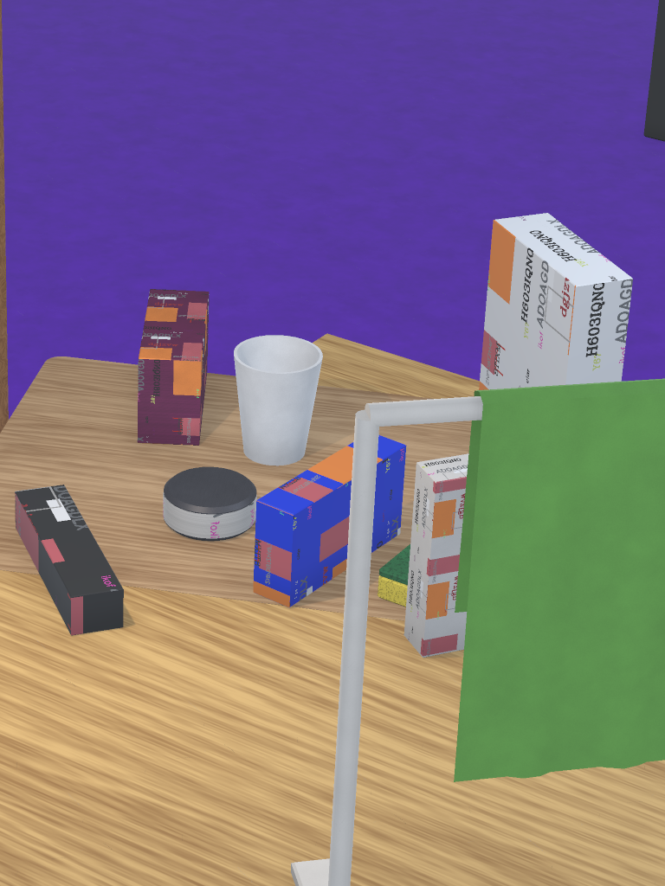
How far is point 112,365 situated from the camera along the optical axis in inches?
98.28

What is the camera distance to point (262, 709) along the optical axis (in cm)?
195.1

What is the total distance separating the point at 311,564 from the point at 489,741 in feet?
1.62

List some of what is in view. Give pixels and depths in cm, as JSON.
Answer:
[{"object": "can", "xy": [209, 503], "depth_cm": 217.5}, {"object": "box", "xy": [173, 367], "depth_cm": 230.8}]

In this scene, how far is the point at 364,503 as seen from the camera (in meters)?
1.52

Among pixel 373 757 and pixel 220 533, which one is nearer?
pixel 373 757

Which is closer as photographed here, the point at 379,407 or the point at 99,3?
the point at 379,407

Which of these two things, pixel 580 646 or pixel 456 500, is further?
pixel 456 500

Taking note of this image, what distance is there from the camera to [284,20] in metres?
6.16

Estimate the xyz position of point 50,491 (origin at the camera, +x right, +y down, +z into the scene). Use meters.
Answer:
(-0.253, 0.044, 2.172)

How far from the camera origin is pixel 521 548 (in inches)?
61.55

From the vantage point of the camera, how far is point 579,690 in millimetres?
1626

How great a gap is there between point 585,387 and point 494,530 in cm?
11.0

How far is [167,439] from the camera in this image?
2.34m

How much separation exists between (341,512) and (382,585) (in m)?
0.07

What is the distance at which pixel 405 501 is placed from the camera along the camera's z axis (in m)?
2.27

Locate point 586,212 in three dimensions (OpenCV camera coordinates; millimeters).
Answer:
(536, -487, 5093)

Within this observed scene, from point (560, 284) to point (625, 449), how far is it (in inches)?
26.38
